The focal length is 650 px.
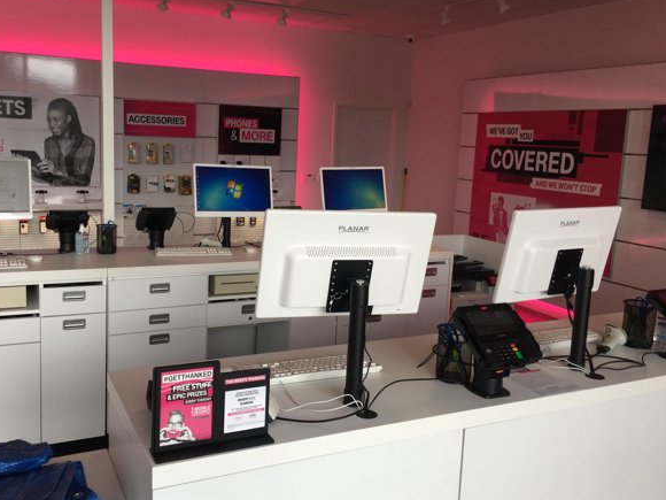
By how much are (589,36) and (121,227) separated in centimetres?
485

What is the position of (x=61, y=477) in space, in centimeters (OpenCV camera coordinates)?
(-66, 55, 157)

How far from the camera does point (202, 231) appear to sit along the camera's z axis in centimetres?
685

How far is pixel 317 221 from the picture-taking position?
2.07 m

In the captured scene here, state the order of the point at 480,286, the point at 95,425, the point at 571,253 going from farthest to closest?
1. the point at 480,286
2. the point at 95,425
3. the point at 571,253

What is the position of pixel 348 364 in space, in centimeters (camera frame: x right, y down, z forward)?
(5, 38, 218)

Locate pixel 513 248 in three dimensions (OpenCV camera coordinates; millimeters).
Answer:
(695, -5, 2520)

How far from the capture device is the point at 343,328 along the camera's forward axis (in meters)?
4.61

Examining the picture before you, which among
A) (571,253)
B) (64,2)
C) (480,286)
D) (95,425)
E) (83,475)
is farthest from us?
(64,2)

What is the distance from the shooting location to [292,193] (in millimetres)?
7466

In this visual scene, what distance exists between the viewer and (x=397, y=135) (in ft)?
28.2

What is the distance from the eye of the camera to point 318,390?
226cm

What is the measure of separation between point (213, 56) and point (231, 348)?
393cm

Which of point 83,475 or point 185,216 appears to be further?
point 185,216

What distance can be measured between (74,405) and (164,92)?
3810mm

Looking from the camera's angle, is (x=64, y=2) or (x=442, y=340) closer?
(x=442, y=340)

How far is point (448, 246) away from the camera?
5.57 metres

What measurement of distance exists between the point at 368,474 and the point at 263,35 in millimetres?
6376

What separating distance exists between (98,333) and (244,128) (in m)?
3.79

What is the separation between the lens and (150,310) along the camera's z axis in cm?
379

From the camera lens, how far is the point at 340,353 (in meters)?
2.62

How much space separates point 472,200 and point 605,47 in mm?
2149

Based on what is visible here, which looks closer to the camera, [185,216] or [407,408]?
[407,408]
